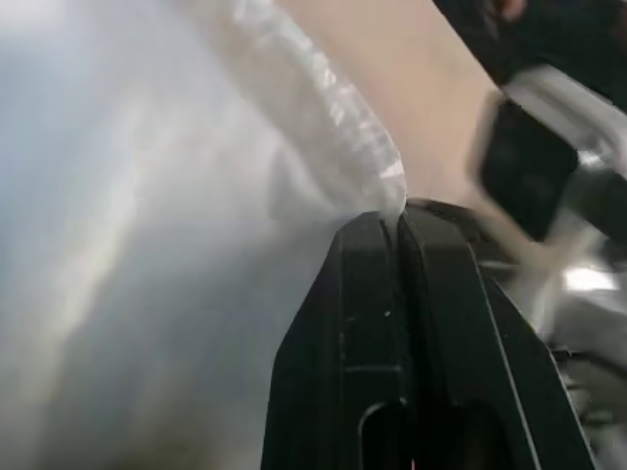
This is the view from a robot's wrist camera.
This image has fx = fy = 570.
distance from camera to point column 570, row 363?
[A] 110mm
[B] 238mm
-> B
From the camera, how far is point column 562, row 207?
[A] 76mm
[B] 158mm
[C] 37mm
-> B
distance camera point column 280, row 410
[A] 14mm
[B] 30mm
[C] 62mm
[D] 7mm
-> C
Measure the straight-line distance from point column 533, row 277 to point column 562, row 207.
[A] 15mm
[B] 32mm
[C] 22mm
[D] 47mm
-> B
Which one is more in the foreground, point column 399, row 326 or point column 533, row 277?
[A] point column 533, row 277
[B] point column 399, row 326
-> B
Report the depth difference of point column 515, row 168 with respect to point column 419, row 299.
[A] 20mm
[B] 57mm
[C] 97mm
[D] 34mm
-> C
